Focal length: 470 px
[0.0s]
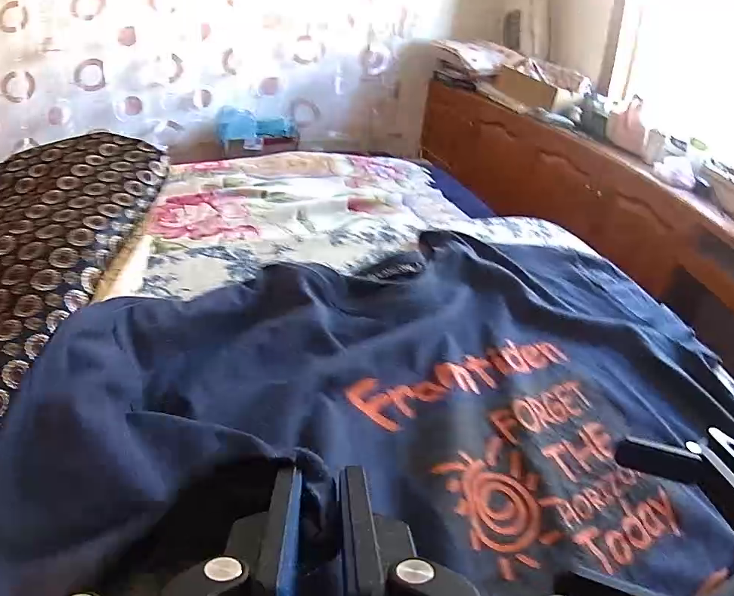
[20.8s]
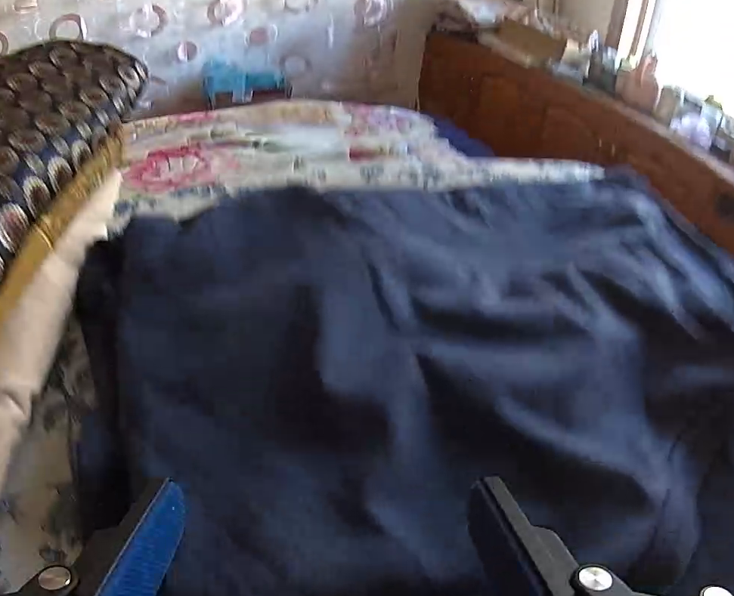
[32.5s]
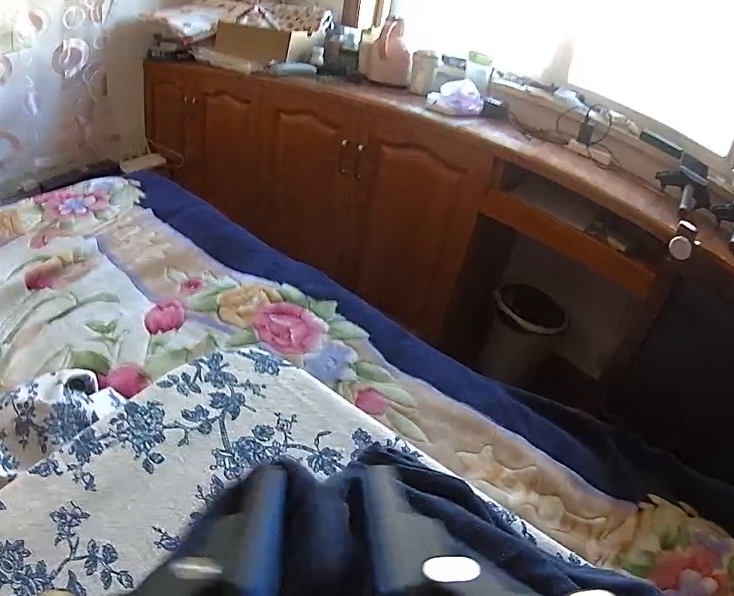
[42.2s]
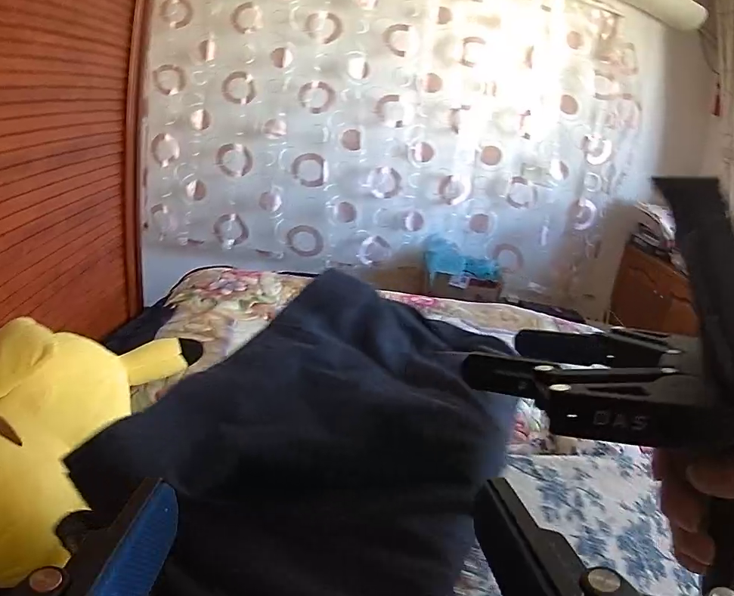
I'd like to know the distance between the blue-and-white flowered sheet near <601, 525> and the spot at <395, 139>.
173.8 cm.
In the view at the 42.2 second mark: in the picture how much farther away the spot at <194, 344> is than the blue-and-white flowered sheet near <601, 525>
39.7 cm.
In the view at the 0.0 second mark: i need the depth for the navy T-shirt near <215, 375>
25.5 cm.
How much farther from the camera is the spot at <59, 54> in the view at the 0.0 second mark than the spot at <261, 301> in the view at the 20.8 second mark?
120.1 cm.
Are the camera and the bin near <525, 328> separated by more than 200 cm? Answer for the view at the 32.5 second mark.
No.
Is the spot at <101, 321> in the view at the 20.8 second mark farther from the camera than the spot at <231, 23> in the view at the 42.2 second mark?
No.
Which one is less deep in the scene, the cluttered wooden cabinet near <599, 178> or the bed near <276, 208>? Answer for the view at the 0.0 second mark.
The bed.
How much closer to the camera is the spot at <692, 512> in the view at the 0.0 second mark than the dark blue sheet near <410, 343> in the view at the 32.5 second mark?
52.0 cm.
